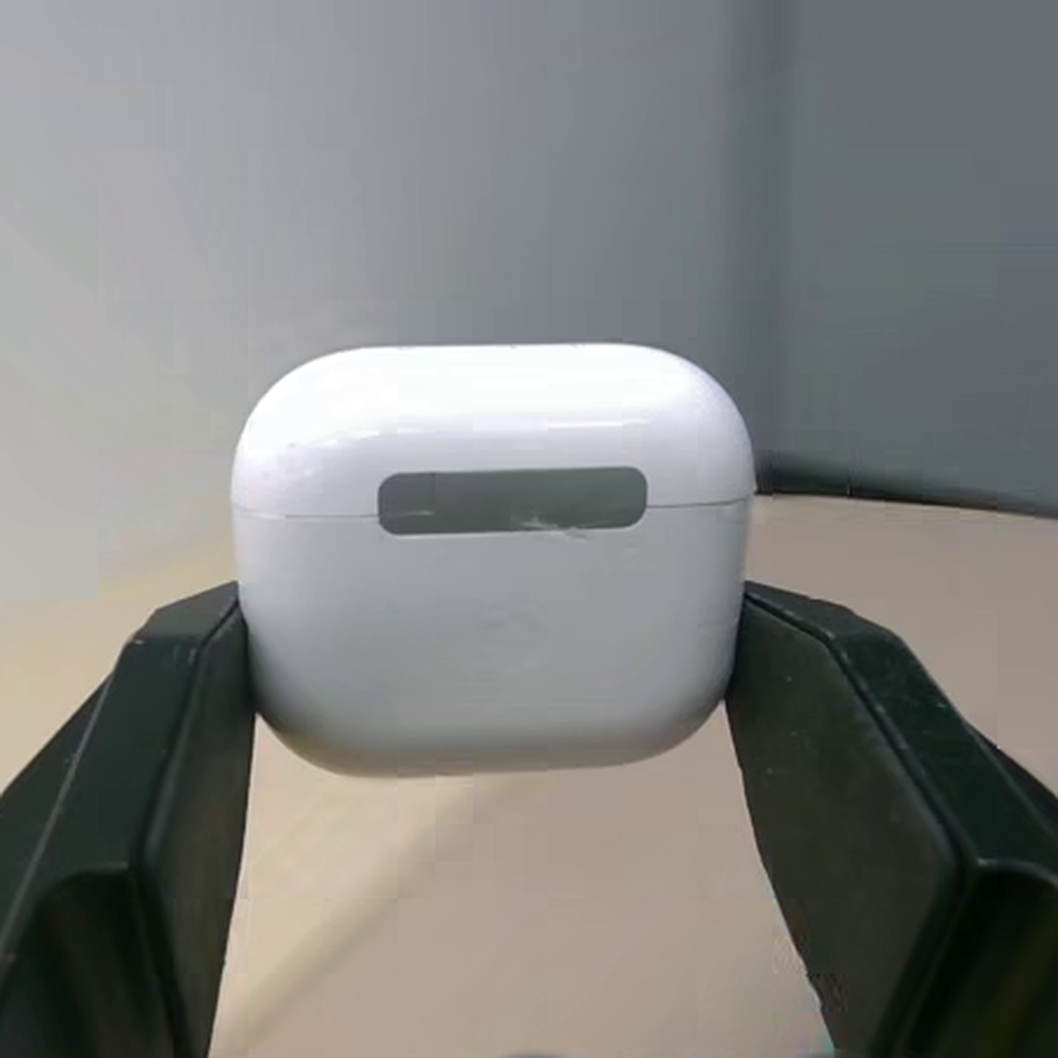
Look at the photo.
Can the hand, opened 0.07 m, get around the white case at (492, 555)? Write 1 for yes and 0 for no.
1
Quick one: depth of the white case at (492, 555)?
Around 8.5 cm.
